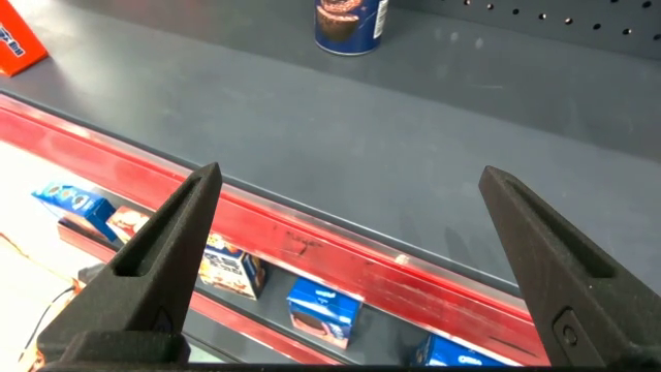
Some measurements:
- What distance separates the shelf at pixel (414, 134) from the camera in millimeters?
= 278
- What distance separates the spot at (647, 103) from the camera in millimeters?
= 314
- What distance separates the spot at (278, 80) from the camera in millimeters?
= 313
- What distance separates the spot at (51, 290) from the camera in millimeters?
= 1091
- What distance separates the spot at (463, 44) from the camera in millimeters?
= 357
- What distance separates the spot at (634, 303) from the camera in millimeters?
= 70
